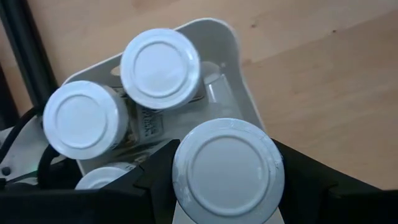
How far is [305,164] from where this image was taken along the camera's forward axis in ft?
0.237

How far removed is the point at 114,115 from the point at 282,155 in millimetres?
87

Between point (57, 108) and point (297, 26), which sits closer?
point (57, 108)

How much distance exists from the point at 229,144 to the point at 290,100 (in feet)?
0.535

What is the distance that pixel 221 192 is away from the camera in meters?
0.075

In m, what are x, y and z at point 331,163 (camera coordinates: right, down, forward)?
(0.141, 0.053, 0.215)

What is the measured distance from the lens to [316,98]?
0.704 ft

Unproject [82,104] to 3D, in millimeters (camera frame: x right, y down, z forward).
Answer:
(-65, -5, 110)

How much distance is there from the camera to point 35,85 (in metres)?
0.203

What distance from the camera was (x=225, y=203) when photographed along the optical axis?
0.243ft

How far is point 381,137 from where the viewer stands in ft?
0.699

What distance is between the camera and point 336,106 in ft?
0.702

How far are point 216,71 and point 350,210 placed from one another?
0.182 metres

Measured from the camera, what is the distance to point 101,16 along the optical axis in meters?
0.220

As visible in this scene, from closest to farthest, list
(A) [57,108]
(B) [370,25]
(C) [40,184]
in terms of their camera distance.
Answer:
1. (A) [57,108]
2. (C) [40,184]
3. (B) [370,25]

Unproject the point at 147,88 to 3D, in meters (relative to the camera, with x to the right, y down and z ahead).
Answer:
(-0.029, -0.014, 0.109)

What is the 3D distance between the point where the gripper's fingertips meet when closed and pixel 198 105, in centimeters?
11.2

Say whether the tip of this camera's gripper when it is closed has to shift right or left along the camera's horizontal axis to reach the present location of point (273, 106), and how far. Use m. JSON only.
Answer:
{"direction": "right", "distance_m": 0.068}

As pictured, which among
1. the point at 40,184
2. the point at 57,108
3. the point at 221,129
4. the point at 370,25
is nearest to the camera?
the point at 221,129

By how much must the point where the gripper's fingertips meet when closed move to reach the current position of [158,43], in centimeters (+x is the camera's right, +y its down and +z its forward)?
(-3.3, -5.8, 0.0)

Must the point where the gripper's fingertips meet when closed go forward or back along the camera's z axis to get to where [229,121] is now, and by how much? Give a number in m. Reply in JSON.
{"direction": "back", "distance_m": 0.028}

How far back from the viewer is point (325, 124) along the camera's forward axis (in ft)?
0.704

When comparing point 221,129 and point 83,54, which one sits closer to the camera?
point 221,129

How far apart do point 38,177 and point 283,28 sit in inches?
11.02

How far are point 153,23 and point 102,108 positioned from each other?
0.473ft

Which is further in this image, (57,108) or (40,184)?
(40,184)
